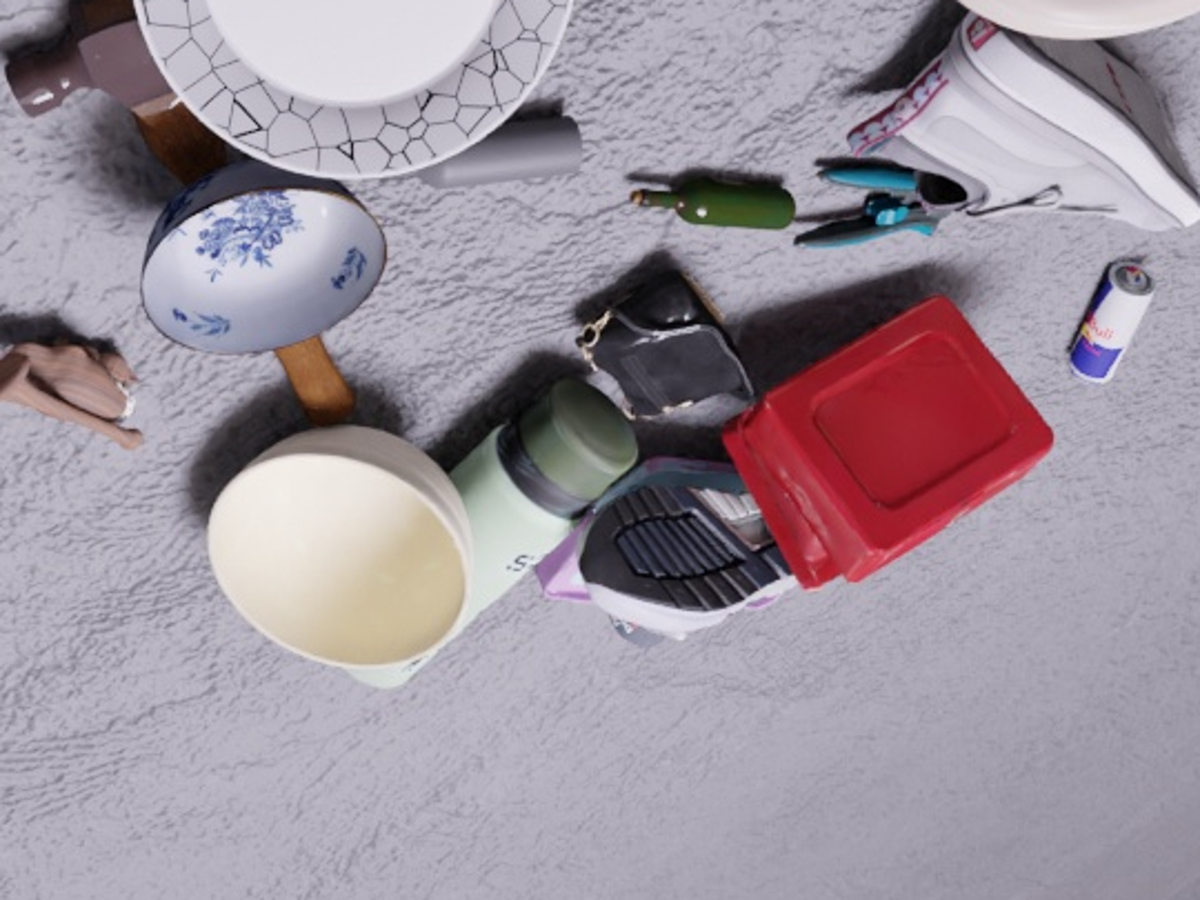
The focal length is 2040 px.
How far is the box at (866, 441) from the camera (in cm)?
124.1
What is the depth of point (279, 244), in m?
0.921
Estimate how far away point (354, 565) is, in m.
1.118
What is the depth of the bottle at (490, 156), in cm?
101.5
